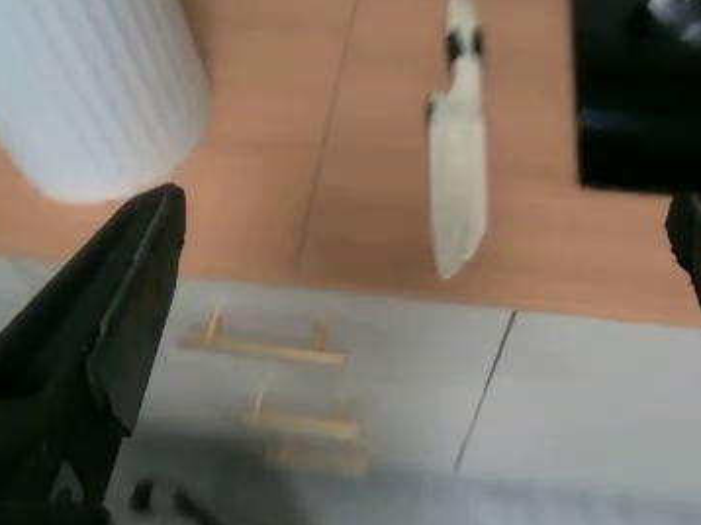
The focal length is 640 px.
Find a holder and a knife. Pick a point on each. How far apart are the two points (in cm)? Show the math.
Holder: pixel (55, 38), depth: about 34.2 cm
Knife: pixel (459, 165), depth: about 47.3 cm
Gap in the image plane: about 23.9 cm
Depth gap = 47.3 - 34.2 = 13.1 cm
Straight-line distance = sqrt(gap in the image plane^2 + depth gap^2) = sqrt(23.9^2 + 13.1^2) = 27.3 cm
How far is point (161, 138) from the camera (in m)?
0.447
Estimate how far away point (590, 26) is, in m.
0.558
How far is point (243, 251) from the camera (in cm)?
45.1
